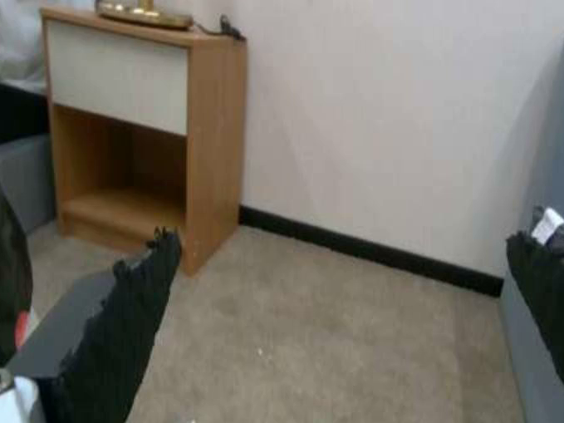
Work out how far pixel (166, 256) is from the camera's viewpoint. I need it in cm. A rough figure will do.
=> The camera is 12 cm from pixel (166, 256).
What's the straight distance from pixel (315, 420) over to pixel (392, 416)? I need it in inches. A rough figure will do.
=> Just about 6 in.
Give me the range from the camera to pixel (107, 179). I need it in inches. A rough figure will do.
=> About 50 in.
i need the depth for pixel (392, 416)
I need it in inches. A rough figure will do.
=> 29 in or so.
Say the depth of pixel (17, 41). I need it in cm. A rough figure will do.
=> Somewhere near 104 cm.
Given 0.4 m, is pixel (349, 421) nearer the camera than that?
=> No.
